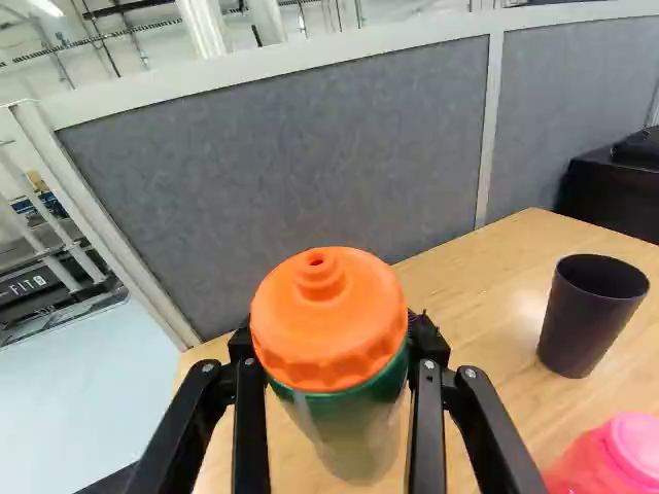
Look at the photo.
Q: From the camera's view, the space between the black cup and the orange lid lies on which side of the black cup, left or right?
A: left
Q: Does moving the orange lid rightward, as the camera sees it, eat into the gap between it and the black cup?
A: yes
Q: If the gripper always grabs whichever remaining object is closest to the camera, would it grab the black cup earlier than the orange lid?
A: no
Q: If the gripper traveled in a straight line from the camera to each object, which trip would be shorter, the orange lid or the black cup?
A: the orange lid
